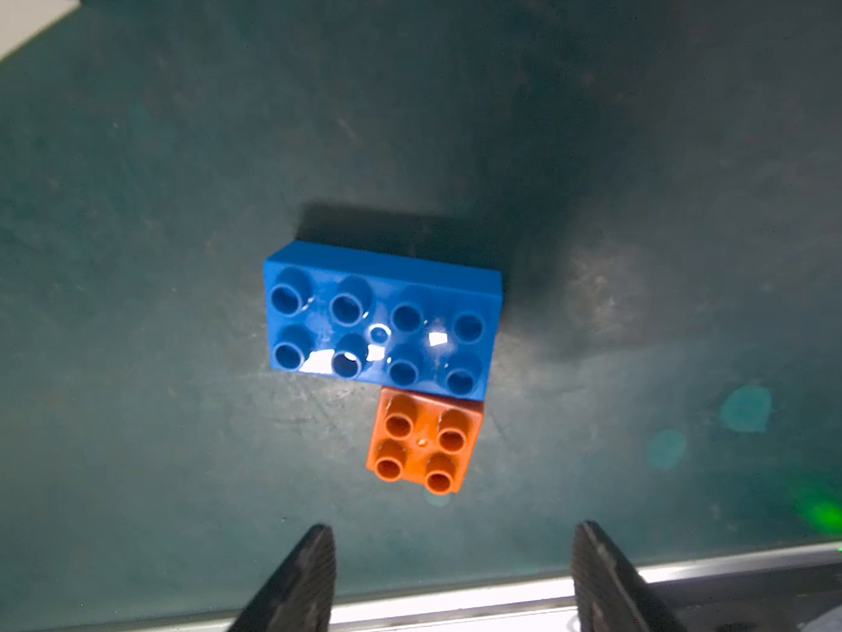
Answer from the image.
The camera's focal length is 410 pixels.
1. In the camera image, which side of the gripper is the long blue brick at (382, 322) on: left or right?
left
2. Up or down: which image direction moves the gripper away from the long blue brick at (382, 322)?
down
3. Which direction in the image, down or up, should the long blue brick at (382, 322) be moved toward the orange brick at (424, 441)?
down
